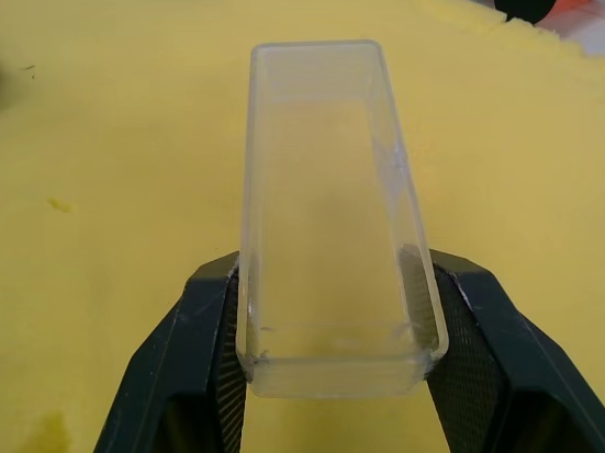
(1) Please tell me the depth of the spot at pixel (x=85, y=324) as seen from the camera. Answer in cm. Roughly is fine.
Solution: Estimated at 11 cm.
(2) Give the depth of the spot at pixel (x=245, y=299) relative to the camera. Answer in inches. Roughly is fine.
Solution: Somewhere near 3 in.
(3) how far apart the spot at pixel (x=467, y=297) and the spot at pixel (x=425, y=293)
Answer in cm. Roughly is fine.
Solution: About 1 cm.
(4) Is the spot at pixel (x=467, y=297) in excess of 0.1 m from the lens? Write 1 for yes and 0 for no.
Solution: 0
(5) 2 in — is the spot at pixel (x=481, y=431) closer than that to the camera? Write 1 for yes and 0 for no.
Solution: 0
